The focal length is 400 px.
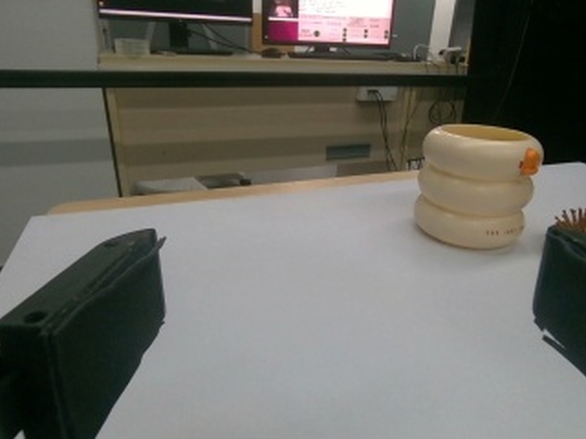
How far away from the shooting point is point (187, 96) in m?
1.381

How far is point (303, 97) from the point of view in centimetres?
152.4

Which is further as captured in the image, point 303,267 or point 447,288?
point 303,267

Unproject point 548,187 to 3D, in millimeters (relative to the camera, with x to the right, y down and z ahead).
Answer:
(352, -44, 534)

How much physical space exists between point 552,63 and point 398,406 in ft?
5.329

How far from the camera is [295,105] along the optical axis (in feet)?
5.016

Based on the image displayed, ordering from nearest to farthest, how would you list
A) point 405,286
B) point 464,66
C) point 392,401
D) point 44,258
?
point 392,401, point 405,286, point 44,258, point 464,66

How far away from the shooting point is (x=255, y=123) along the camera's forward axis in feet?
4.957

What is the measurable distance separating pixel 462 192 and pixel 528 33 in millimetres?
1357

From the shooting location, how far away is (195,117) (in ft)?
4.675

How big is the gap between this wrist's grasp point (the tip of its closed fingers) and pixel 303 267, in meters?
0.213

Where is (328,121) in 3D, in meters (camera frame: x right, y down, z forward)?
(0.146, -0.398, 1.610)

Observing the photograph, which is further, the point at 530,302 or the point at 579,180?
the point at 579,180

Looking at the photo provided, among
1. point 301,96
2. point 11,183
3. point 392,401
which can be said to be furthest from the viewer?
point 301,96

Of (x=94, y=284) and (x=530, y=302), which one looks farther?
(x=530, y=302)

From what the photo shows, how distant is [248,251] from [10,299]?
0.173m

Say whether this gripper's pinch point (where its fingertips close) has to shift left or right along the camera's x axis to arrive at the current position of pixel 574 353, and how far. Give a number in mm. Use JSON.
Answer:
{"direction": "right", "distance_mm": 45}

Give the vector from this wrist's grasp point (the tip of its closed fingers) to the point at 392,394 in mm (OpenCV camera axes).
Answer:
(39, 84, 91)

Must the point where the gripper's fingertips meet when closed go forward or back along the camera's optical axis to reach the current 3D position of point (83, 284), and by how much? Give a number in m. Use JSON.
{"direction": "back", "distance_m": 0.046}

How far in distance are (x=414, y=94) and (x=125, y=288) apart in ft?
5.868

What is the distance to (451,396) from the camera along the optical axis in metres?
0.203

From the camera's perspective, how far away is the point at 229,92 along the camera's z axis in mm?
1426

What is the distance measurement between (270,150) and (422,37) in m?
3.670

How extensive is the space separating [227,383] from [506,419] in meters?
0.140

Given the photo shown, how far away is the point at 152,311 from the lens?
8.4 cm

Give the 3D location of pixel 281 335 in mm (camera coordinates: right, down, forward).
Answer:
(-7, 72, 245)

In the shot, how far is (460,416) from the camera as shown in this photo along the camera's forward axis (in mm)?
192
